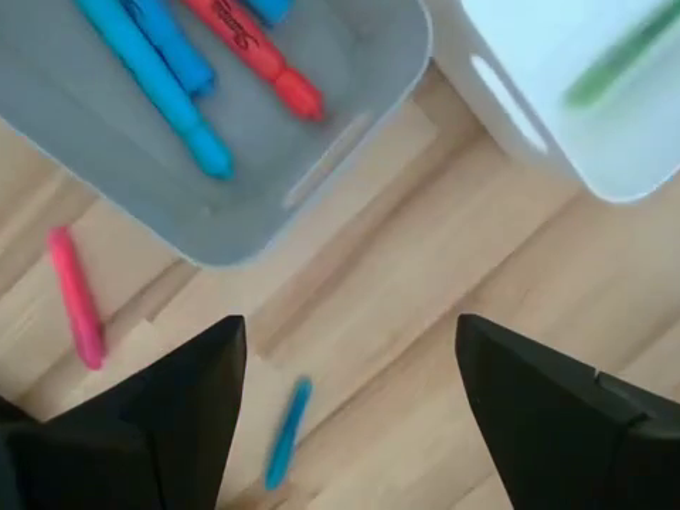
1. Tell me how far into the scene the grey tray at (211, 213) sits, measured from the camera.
Approximately 10.1 in
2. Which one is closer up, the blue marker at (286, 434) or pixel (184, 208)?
Pixel (184, 208)
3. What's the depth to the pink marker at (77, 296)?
Approximately 10.2 in
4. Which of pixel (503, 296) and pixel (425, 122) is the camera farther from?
Pixel (503, 296)
